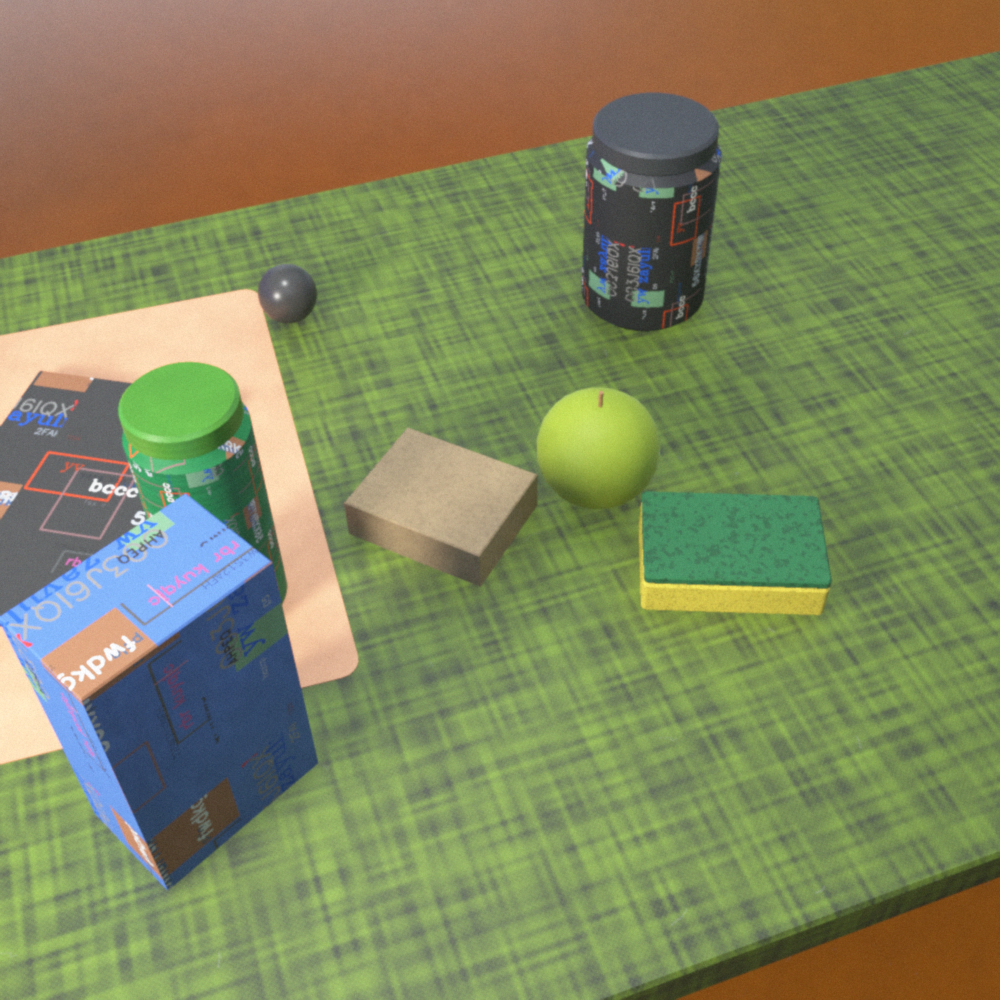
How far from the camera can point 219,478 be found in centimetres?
58.5

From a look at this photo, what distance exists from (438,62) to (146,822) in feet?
8.02

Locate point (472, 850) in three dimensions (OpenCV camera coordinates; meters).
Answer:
(-0.013, 0.163, 0.584)

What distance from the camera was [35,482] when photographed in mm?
740

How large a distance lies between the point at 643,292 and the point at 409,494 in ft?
0.73

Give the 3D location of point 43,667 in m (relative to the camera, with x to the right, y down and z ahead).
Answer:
(-0.174, 0.064, 0.477)

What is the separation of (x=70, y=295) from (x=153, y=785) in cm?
47.4

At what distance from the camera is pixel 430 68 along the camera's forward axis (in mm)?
2701

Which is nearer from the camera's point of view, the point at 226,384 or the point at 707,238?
the point at 226,384

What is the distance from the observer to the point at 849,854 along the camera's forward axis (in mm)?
579

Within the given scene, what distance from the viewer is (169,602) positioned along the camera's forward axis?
0.49 metres

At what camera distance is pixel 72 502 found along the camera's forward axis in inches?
28.67

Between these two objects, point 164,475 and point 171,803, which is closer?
point 171,803

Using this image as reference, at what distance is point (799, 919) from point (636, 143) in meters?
0.45

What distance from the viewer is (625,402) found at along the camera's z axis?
701mm

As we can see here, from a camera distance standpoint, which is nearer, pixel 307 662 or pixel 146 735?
pixel 146 735

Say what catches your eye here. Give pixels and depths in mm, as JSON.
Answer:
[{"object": "ball", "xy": [287, 293], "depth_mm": 825}, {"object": "box", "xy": [169, 685], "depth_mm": 495}]

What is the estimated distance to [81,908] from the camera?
56.7 centimetres
